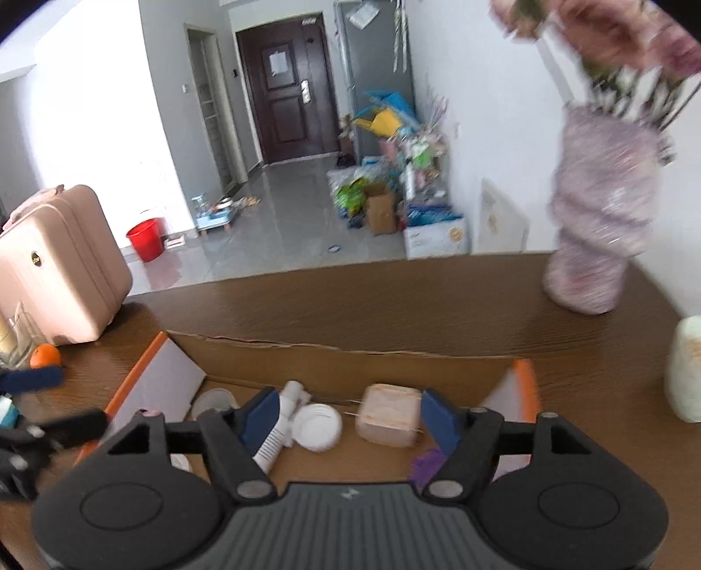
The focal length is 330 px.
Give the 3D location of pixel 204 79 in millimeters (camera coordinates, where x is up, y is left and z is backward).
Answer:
(2582, 1609, -2576)

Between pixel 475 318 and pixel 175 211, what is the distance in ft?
9.112

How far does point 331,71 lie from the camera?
3394 millimetres

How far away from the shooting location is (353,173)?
8.002ft

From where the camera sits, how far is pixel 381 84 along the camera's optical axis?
2.199 m

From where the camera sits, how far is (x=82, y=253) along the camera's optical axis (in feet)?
1.137

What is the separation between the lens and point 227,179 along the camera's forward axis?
333.1cm

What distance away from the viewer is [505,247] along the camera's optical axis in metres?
1.063

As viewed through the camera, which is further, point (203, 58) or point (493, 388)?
point (203, 58)

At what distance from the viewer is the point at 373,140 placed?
8.167 ft

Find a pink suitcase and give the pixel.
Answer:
(61,263)

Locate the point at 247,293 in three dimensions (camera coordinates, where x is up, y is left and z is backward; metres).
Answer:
(0.033, 0.149, -0.449)

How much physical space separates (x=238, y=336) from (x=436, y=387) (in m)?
0.245

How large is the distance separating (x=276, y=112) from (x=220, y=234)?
2403 mm

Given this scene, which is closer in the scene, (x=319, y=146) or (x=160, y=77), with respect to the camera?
(x=160, y=77)

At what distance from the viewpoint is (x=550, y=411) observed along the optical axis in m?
0.250

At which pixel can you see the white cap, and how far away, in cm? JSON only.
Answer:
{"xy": [316, 426], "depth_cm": 25.6}

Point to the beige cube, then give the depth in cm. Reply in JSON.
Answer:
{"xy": [389, 415], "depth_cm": 23.8}

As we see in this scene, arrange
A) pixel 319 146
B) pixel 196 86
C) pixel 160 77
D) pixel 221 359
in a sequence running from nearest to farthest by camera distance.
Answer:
pixel 221 359 < pixel 160 77 < pixel 196 86 < pixel 319 146

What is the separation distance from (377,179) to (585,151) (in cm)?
227.5
